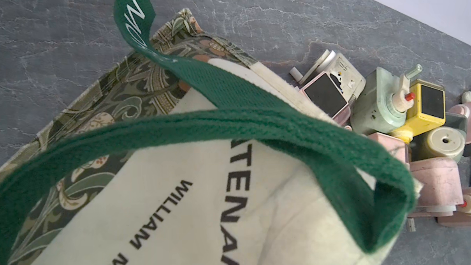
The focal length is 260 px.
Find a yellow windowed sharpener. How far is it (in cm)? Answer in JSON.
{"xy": [427, 114], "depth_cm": 36.1}
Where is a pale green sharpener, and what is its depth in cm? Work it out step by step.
Location: (375, 115)
Opposite edges: (373, 132), (392, 74)
Size in the image = √((392 − 373)² + (132 − 74)²) = 61 px
Actual size ≈ 9.1 cm
Depth = focal length × actual size ÷ size in the image = 260 × 9.1 ÷ 61 = 38.8 cm
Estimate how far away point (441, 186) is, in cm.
35.5
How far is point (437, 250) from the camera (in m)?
0.440
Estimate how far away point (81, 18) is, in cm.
30.3
